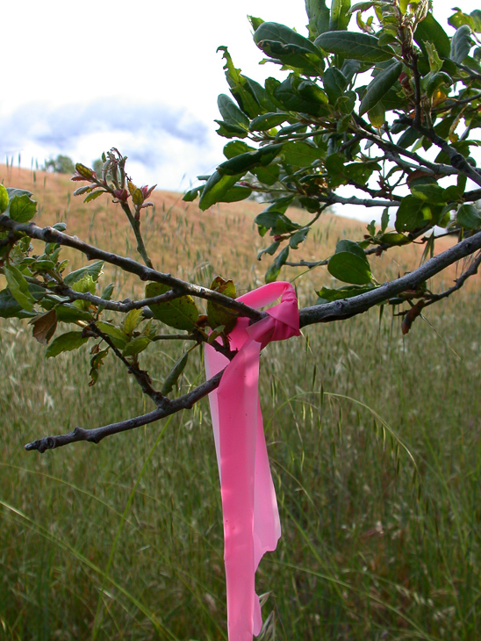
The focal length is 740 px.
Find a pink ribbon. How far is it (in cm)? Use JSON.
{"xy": [247, 453], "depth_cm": 61.6}
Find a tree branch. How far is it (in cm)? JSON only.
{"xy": [130, 422], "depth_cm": 51.2}
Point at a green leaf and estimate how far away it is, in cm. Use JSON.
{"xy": [354, 46], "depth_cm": 59.8}
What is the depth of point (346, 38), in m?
0.59
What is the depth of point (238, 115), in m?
0.70
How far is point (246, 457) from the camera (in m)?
0.61
